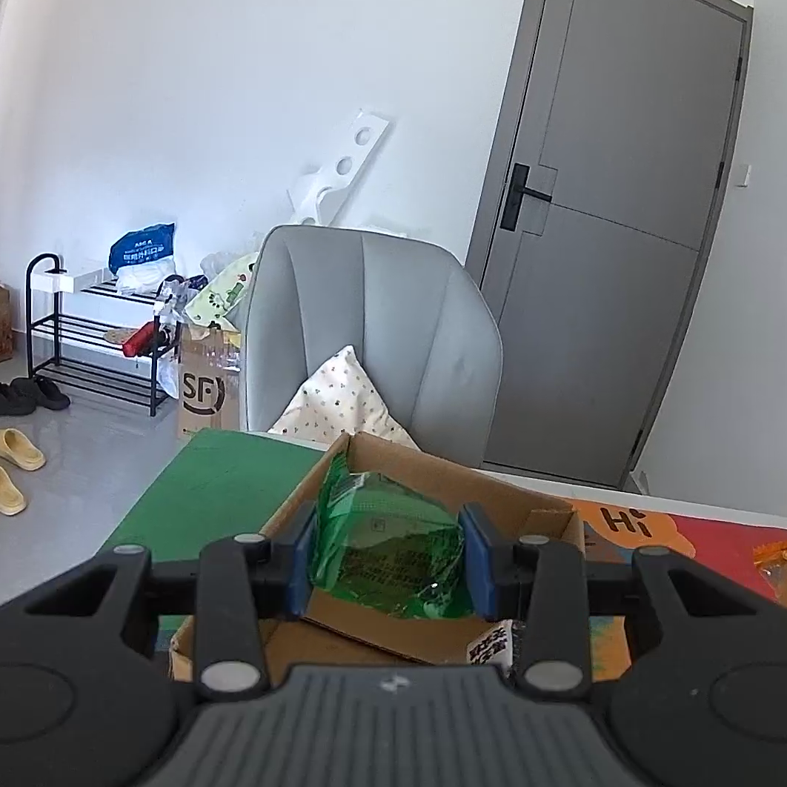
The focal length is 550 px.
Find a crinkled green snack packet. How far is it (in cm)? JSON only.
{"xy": [385, 548], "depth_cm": 12.8}
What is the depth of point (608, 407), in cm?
201.1
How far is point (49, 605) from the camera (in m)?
0.072
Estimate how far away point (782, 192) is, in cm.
129.9
